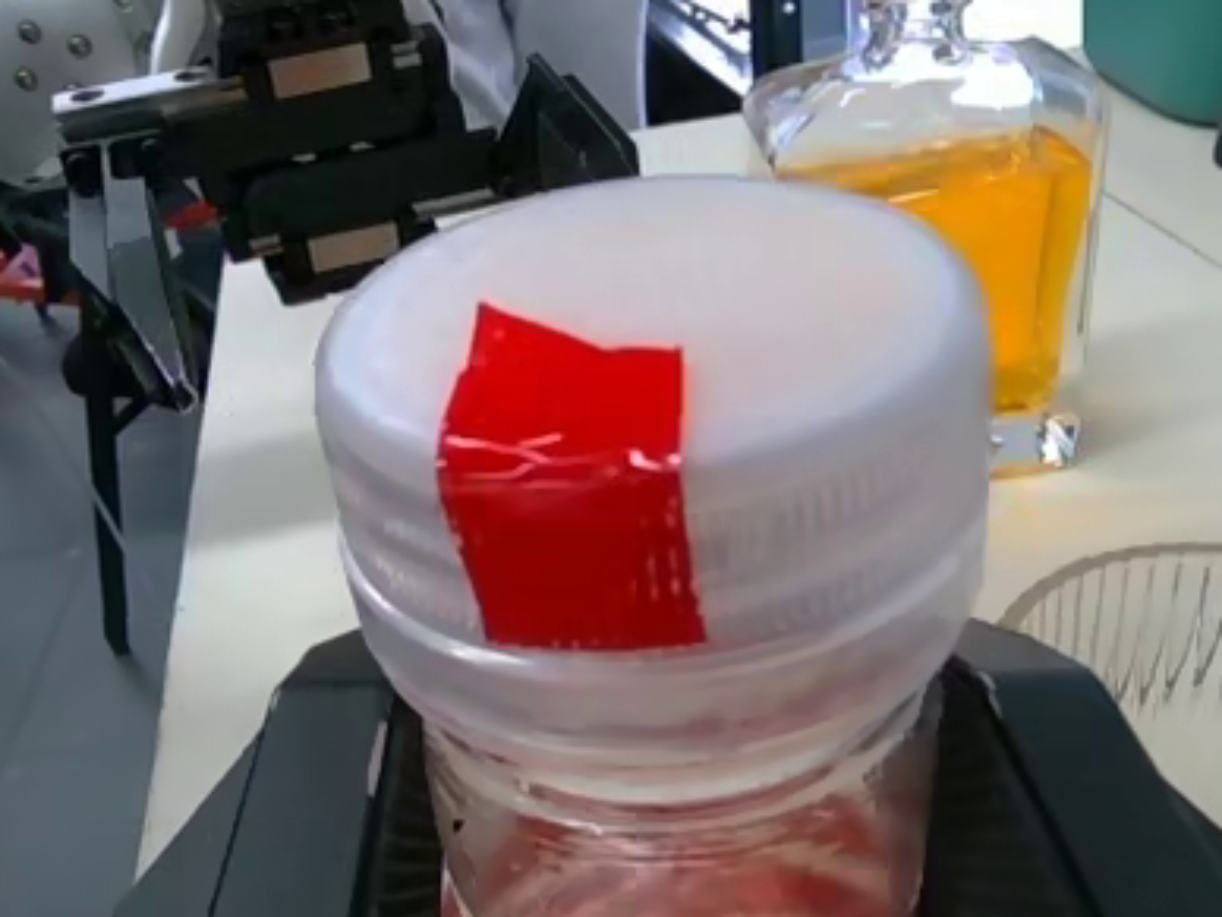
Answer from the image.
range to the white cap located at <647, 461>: 6 cm.
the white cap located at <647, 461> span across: 3 cm.
